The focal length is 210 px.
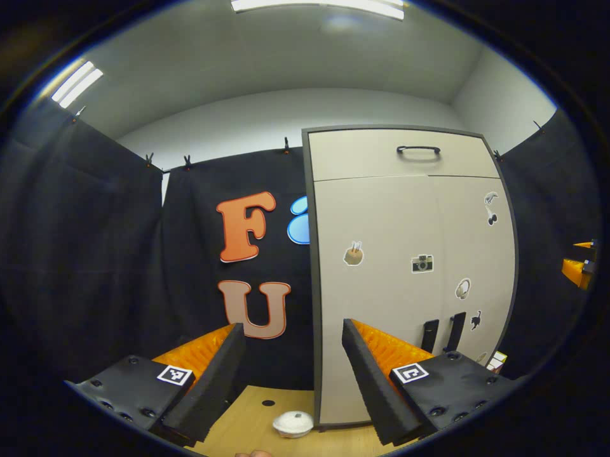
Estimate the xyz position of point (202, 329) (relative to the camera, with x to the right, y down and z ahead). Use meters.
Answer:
(-0.469, 0.537, 0.746)

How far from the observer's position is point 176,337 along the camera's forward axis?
63.1 cm

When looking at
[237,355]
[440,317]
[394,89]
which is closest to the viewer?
[237,355]

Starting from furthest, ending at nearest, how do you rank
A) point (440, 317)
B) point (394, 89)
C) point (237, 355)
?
1. point (394, 89)
2. point (440, 317)
3. point (237, 355)

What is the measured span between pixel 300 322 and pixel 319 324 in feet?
1.504

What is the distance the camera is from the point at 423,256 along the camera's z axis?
1.257ft

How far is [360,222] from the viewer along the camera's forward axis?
410mm

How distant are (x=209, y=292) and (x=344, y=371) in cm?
71.1

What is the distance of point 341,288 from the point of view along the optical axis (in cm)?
38.2

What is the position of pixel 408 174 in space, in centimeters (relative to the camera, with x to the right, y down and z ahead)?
(25.5, -14.9, 43.7)

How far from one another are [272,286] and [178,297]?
44.1 cm

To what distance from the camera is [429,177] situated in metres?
0.425

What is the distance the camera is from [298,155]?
98.5 centimetres

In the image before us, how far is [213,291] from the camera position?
2.674 ft

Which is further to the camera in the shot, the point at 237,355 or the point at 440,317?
the point at 440,317

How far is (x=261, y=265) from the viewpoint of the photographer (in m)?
0.828

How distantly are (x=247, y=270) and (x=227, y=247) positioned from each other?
15.1 cm

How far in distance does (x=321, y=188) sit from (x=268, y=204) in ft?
1.654

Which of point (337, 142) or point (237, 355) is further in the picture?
point (337, 142)

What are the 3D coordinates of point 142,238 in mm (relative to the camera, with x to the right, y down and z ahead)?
(-696, 47, 670)

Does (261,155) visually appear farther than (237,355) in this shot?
Yes

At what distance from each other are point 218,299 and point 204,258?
0.231 m

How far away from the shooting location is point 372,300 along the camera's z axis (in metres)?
0.372
